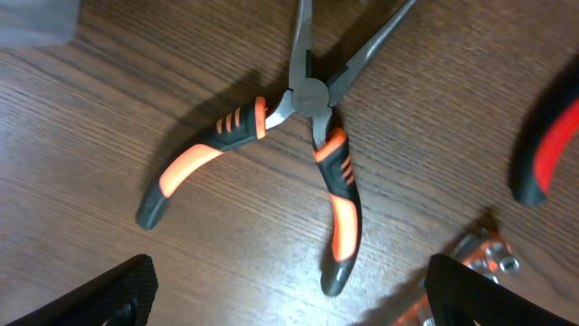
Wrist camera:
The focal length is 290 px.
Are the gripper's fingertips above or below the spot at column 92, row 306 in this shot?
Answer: above
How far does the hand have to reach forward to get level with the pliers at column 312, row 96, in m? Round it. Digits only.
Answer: 0.05
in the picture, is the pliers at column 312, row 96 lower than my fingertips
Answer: no
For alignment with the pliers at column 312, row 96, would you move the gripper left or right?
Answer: right
